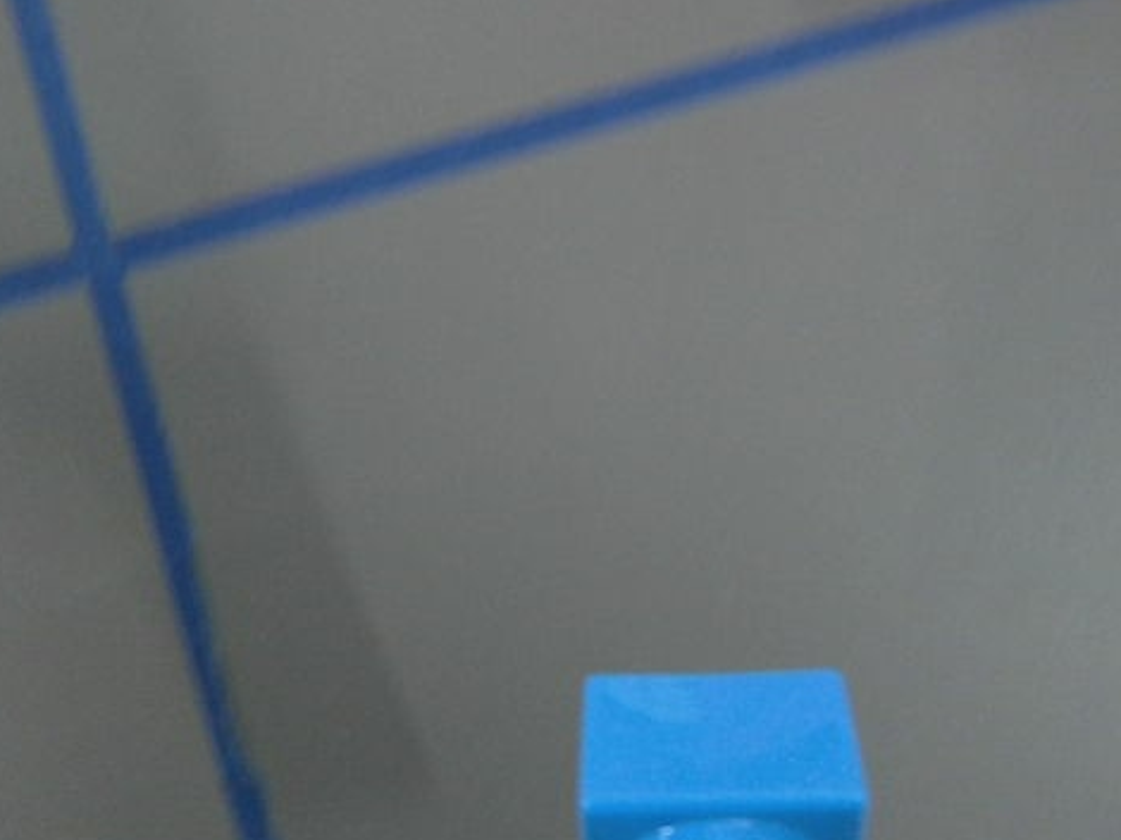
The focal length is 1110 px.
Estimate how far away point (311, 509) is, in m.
0.30
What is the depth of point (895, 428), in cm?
31.4
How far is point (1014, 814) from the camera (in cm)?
31.6
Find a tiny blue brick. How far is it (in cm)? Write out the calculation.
Pixel: (714, 745)
Edge pixels: (580, 783), (864, 781)
Size in the image = sqrt((864 - 580)^2 + (783 - 781)^2) = 284 px
Real size ≈ 3.2 cm
Distance from the camera = focal length * real size / size in the image = 1110 * 3.2 / 284 = 12.5 cm
